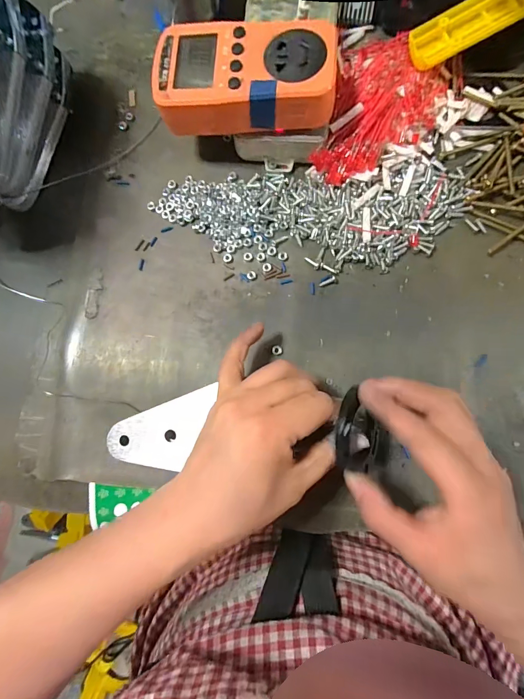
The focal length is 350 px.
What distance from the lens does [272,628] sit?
9.24 inches

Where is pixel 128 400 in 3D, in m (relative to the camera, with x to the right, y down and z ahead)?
(-0.104, 0.040, 0.271)

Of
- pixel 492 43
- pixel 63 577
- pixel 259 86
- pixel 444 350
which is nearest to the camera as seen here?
pixel 63 577

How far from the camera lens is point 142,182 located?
30.3 centimetres

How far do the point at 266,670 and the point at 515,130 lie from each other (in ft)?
1.407

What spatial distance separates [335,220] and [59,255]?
23.3 cm

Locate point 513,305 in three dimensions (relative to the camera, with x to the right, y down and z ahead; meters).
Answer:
(0.192, -0.034, 0.267)

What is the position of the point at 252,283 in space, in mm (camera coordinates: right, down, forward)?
(-8, -54, 283)

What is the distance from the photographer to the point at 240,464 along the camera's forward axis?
0.178 meters

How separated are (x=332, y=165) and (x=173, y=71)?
13.2 centimetres

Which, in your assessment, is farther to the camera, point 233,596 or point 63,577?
point 233,596

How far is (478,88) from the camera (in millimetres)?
294

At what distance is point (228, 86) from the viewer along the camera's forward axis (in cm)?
23.8

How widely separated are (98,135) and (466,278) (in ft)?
1.103

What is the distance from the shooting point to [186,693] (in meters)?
0.183

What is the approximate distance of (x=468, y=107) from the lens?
28.9 centimetres

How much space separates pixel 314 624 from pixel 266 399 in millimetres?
164

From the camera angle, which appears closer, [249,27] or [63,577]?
[63,577]

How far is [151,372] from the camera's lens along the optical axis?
273mm

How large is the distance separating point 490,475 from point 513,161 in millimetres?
256

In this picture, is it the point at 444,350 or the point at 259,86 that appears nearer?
the point at 259,86

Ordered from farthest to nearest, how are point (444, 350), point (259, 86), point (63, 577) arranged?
point (444, 350) > point (259, 86) > point (63, 577)

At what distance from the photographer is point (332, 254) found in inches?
10.97
